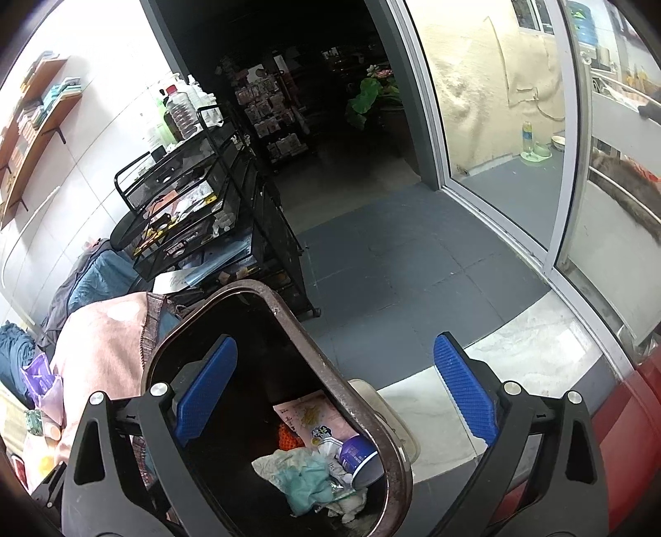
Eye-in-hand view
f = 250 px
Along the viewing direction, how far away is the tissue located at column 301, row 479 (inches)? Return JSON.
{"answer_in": 10.6}
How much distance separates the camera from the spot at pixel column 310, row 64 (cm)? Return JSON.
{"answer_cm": 262.0}
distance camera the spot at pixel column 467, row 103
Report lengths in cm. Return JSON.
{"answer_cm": 102.3}
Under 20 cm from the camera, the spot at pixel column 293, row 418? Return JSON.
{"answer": false}
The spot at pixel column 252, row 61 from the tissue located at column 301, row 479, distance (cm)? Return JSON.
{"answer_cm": 366.1}
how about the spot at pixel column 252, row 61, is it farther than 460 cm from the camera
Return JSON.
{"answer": false}
